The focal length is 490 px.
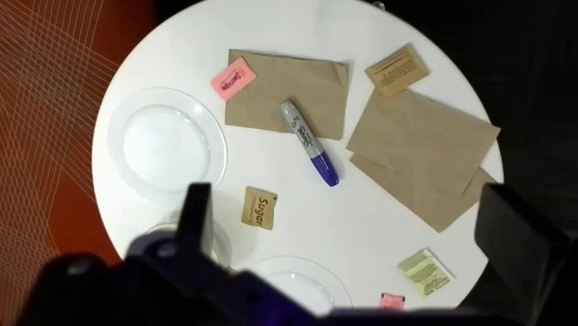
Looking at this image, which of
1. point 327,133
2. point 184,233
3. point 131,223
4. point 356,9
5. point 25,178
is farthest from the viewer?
point 25,178

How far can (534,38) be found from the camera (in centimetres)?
133.2

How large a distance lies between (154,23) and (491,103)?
936 mm

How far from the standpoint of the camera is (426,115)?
2.159ft

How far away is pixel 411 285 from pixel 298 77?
1.183 feet

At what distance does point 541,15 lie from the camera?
131.0cm

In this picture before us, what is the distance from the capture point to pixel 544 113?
140.1cm

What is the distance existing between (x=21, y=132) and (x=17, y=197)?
6.56 inches

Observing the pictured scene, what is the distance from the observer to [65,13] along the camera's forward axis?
3.042 feet

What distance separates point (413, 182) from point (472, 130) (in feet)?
0.336

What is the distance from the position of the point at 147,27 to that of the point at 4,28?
0.284m

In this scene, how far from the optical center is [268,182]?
72.2cm

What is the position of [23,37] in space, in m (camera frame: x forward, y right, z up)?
(0.949, -0.536, 0.253)

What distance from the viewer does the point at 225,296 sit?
3.61 inches

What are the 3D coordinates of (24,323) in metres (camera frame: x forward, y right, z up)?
(0.088, -0.049, -0.030)

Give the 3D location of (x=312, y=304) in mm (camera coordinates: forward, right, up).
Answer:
(802, 36, -226)

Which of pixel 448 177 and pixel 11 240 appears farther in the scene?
pixel 11 240

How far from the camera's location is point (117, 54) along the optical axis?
984 mm

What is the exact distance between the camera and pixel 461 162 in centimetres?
67.6

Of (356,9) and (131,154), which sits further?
(131,154)

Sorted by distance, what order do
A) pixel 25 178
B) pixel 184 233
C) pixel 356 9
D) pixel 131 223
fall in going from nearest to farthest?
pixel 184 233 → pixel 356 9 → pixel 131 223 → pixel 25 178

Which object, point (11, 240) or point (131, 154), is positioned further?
point (11, 240)

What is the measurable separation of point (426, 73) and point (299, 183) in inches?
9.01
